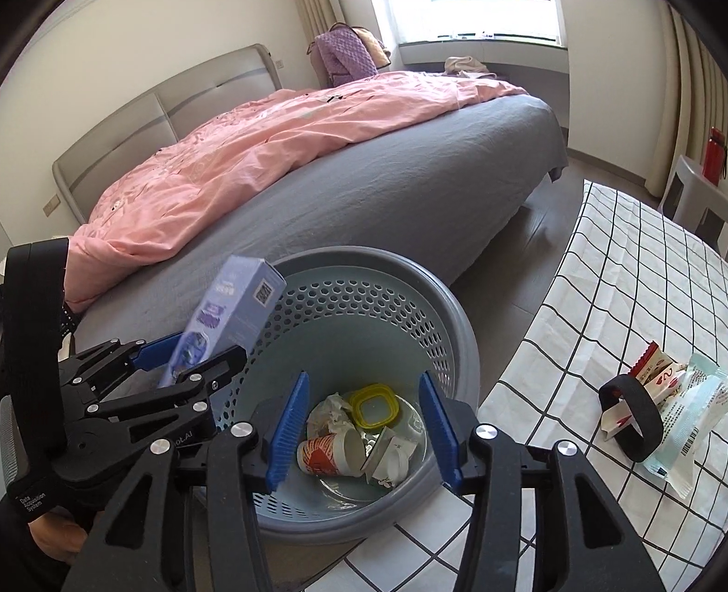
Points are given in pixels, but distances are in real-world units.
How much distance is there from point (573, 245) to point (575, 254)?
0.01 meters

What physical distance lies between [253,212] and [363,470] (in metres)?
0.38

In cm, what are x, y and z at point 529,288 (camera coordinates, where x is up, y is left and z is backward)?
(2.7, -51.7, -78.4)

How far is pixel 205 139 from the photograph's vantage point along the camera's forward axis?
1.19m

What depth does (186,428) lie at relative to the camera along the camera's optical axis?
9.1cm

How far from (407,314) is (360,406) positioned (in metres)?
0.21

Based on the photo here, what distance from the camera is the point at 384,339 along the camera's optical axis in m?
0.34

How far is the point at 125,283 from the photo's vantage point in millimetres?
338

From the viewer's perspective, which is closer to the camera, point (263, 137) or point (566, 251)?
point (566, 251)

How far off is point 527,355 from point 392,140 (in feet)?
1.35

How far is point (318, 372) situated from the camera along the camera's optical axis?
0.39 metres

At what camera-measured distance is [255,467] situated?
63mm

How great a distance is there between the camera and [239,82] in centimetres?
153.4

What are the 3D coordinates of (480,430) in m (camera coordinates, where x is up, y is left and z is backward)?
(-0.040, -0.035, -0.074)

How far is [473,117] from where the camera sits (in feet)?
1.67

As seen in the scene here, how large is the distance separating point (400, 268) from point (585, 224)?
22.3 centimetres

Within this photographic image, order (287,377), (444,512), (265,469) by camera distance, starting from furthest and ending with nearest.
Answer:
(287,377) > (444,512) > (265,469)

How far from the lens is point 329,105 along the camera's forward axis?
1.689 ft

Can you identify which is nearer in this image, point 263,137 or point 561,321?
point 561,321

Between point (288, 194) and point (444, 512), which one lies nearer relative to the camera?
point (444, 512)

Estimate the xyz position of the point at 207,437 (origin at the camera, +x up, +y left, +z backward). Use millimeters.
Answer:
(-63, 70, -102)

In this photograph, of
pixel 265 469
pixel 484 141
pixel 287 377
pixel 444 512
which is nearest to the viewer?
pixel 265 469

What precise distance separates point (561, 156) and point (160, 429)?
1245 mm
